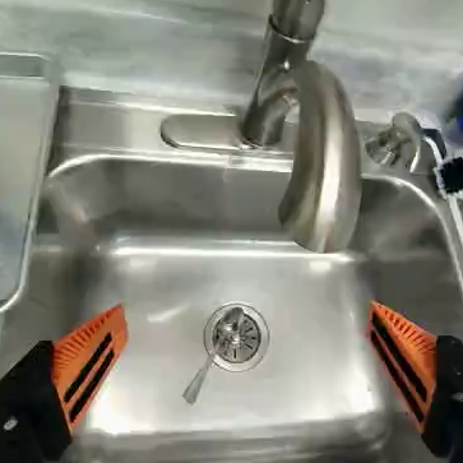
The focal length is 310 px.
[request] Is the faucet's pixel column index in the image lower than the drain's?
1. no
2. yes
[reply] 1
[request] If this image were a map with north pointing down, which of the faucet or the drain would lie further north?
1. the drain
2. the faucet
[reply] 1
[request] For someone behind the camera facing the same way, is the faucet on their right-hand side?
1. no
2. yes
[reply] 2
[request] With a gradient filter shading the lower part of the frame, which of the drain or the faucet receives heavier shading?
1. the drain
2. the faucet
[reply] 1
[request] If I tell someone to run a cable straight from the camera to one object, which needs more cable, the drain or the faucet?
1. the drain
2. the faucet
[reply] 1
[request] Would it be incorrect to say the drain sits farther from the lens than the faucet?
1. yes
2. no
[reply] 2
